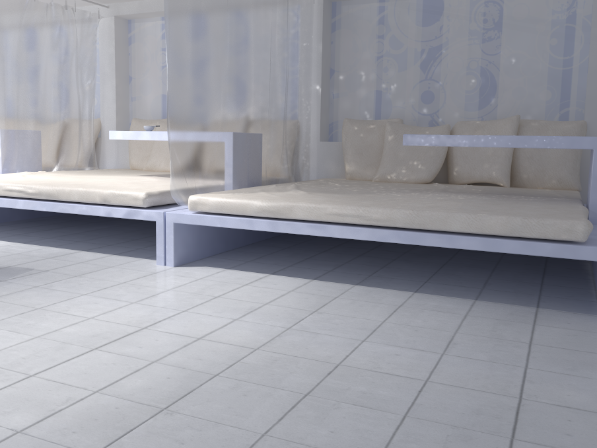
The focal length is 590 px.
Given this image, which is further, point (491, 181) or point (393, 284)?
point (491, 181)

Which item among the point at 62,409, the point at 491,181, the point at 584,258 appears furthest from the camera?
the point at 491,181

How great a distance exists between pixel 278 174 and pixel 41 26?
2.50 m

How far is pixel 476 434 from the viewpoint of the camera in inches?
56.0

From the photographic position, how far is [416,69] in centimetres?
473

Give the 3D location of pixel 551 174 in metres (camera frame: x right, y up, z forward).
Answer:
(1.76, 0.35, 4.06)

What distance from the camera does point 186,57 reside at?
10.7 ft

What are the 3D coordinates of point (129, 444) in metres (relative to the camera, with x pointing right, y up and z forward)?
(-0.38, -0.50, 1.34)

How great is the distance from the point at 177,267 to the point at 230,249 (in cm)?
60

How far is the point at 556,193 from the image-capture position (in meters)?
3.68

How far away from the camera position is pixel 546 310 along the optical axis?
251cm

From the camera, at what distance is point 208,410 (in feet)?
4.99

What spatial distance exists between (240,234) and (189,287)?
3.62ft

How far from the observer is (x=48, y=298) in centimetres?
253

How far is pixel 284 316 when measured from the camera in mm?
2339

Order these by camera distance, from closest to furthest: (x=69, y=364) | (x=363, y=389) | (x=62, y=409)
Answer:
(x=62, y=409) < (x=363, y=389) < (x=69, y=364)

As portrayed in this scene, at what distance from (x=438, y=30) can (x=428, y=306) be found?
2865mm

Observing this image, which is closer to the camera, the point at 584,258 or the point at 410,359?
the point at 410,359

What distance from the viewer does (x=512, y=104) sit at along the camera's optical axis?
446cm

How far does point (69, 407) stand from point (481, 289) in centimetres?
200

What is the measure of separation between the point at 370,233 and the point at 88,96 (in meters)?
3.91

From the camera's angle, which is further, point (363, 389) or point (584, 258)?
point (584, 258)

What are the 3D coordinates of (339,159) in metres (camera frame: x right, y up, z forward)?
(0.34, 0.54, 4.88)
